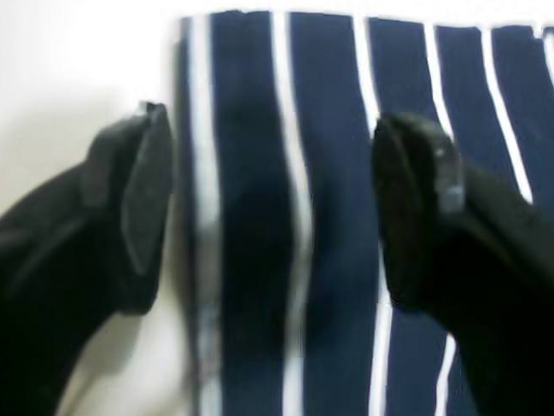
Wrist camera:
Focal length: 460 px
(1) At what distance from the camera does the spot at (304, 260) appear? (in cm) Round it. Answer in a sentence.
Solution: It's about 15 centimetres away.
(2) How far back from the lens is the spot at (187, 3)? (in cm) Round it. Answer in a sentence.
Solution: Its depth is about 16 centimetres.
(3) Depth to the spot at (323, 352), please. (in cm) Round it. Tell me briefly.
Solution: Depth: 16 centimetres.
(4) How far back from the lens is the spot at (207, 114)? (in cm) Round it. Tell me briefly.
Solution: About 15 centimetres from the camera.
